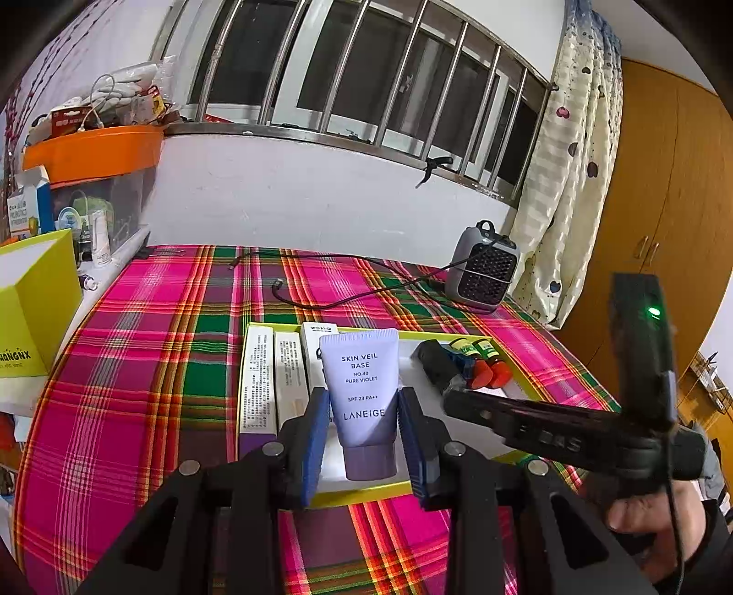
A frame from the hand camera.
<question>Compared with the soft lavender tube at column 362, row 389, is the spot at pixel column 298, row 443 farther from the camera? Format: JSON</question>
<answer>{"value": false}</answer>
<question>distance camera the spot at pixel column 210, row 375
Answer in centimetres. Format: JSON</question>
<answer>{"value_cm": 21.2}</answer>
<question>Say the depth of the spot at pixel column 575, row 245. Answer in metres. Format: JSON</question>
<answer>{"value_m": 0.720}</answer>
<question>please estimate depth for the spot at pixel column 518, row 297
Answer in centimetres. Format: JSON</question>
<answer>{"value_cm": 89.1}</answer>
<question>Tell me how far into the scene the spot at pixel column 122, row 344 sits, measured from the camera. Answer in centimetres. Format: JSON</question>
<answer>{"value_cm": 19.9}</answer>
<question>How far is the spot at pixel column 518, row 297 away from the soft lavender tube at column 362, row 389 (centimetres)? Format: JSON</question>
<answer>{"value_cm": 95.6}</answer>
